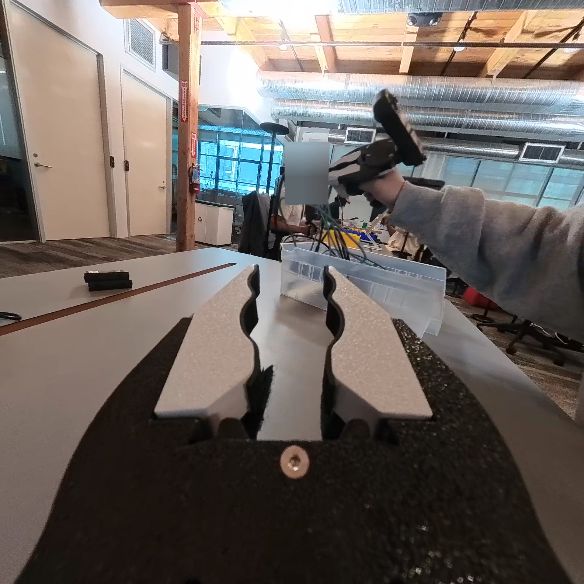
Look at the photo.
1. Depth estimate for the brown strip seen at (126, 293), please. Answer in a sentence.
The camera depth at the brown strip seen at (126, 293) is 1.3 feet.
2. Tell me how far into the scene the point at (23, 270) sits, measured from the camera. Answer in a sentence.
From the look of it, the point at (23, 270) is 7.1 feet from the camera.
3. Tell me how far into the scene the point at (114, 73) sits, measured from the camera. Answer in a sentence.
Along the camera's viewing axis, the point at (114, 73) is 11.1 feet out.
